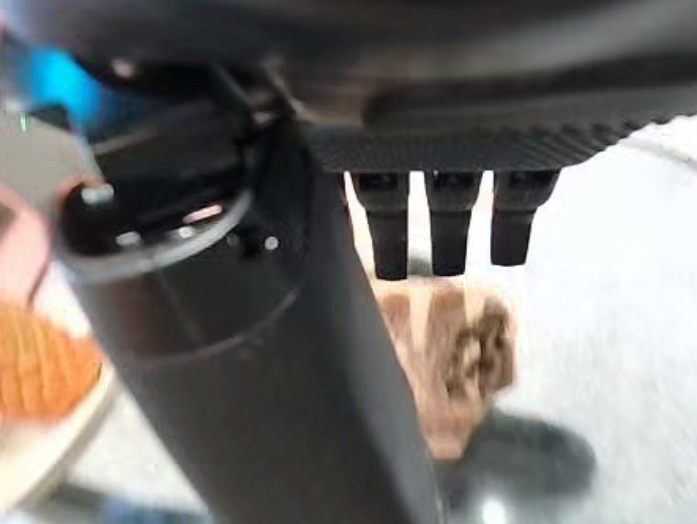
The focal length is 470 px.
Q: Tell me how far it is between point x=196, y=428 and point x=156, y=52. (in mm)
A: Straight line: 43mm.
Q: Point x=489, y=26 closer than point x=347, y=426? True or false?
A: True.
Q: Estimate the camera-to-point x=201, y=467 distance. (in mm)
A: Looks like 66mm.
